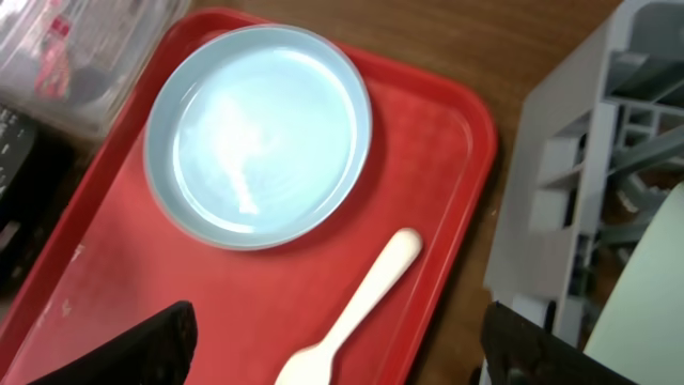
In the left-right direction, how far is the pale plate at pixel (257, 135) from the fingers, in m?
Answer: 0.070 to the left
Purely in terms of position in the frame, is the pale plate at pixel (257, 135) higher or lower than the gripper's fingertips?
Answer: higher
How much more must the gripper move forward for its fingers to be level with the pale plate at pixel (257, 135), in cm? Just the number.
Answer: 21.1
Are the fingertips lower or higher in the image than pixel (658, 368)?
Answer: higher
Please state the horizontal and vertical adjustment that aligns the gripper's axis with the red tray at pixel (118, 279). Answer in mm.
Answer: 183 to the left / 113 down
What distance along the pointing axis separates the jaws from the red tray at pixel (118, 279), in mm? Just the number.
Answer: 155
